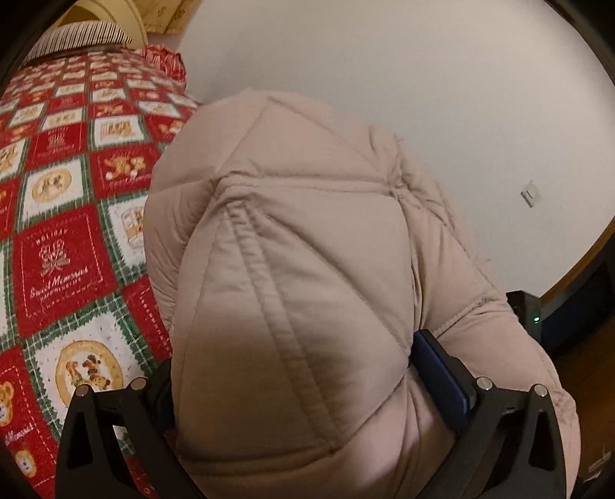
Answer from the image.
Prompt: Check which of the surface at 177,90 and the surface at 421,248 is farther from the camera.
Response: surface at 177,90

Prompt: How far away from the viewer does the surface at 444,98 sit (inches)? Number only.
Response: 26.3

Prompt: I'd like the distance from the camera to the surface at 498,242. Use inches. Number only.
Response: 29.9

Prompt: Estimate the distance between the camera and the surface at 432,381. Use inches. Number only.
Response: 3.1

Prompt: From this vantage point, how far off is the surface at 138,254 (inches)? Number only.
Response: 5.4

